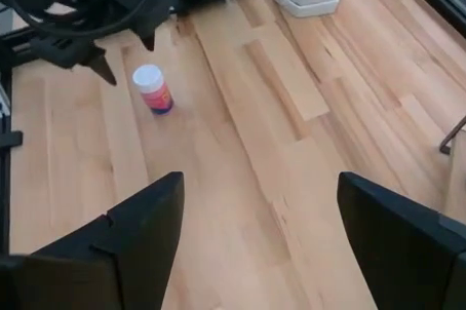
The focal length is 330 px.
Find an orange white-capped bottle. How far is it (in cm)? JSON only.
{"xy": [148, 74], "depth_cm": 45.2}
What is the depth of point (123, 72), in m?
0.56
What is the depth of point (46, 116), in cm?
53.4
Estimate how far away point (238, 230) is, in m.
0.41
